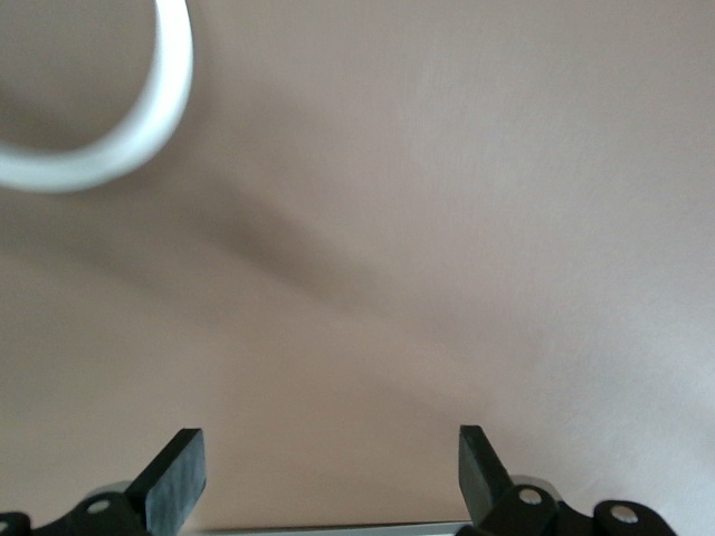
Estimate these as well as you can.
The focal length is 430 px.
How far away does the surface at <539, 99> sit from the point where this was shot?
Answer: 10.1in
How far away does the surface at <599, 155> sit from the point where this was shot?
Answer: 10.7in
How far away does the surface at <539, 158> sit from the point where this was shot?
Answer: 10.6in
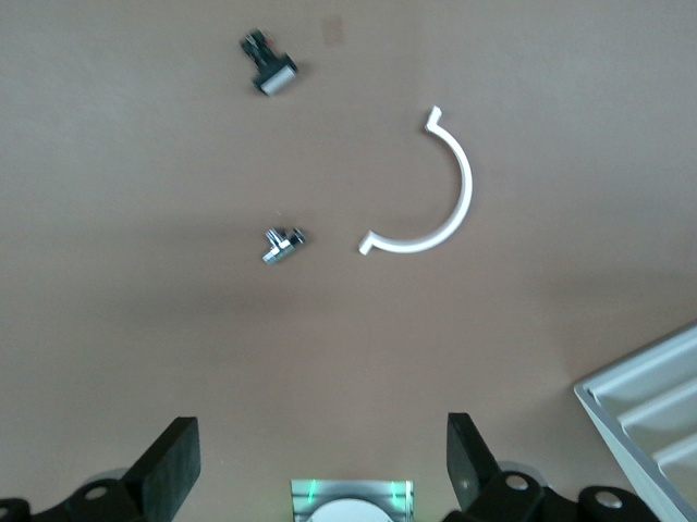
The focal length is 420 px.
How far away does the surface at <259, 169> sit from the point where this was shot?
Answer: 20.7in
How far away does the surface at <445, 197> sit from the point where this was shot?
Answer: 20.7in
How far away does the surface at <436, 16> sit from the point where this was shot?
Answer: 18.5in
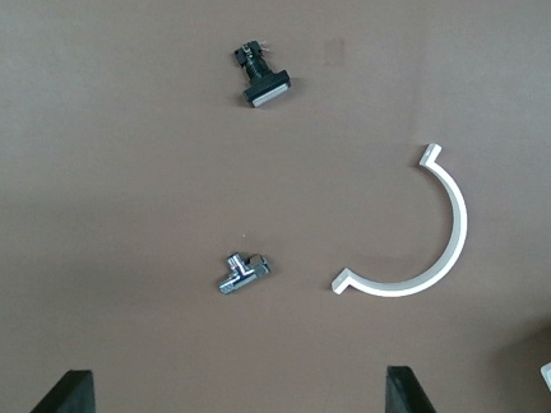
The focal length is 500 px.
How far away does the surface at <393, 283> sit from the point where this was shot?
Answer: 22.0in
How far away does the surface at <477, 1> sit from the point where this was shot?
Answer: 20.5in
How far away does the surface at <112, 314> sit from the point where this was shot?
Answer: 22.2in
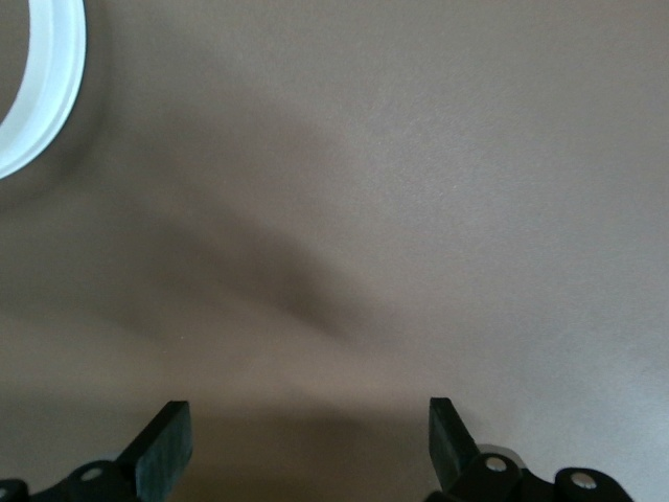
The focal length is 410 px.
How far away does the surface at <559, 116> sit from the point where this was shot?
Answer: 7.8in
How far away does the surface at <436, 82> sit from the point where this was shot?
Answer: 7.4in
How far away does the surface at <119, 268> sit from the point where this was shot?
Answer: 7.8in
